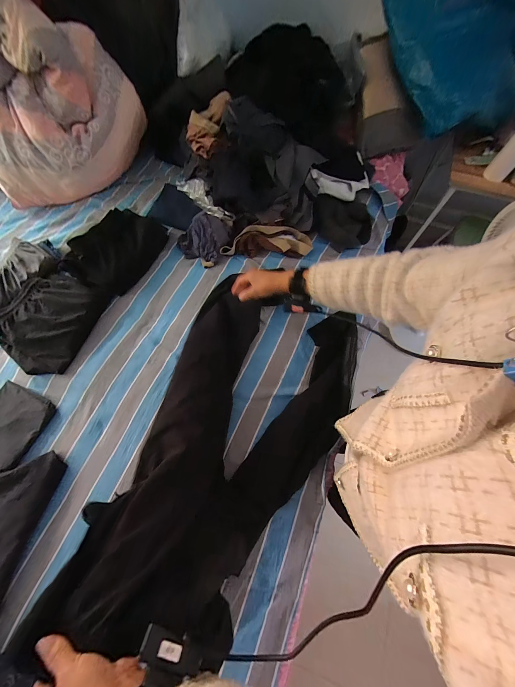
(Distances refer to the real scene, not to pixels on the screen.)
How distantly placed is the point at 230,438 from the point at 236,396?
0.364ft

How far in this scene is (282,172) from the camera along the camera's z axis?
840mm

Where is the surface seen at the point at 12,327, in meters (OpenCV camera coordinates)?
(-0.697, -0.045, 0.699)

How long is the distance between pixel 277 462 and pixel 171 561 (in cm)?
29.2

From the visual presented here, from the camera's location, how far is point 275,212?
0.789 meters

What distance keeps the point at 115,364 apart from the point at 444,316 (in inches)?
29.53

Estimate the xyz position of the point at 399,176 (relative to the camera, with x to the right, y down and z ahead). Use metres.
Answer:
(0.559, -0.655, 0.965)

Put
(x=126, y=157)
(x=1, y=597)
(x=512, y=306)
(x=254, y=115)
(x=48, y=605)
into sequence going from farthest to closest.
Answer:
(x=126, y=157), (x=254, y=115), (x=1, y=597), (x=48, y=605), (x=512, y=306)

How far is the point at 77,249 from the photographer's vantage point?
0.733 metres

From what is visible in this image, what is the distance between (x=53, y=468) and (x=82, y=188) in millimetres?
908

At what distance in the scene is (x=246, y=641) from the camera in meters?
0.491

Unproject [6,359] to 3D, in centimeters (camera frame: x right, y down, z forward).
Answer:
(-72.6, 4.6, 71.2)

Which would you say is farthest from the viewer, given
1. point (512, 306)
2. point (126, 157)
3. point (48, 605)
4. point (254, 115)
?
point (126, 157)

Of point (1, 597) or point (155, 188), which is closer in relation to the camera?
point (1, 597)

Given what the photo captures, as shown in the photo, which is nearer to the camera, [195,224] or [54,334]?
[54,334]

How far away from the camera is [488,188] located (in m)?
0.930

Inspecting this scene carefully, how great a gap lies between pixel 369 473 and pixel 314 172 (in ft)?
2.709

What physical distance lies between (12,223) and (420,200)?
6.338ft

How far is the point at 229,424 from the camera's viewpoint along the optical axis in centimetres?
65.3

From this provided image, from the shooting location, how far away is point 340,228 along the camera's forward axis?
2.686 ft

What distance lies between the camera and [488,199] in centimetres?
98.1

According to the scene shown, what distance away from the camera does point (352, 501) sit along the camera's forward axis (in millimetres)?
436

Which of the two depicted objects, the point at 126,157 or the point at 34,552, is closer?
the point at 34,552
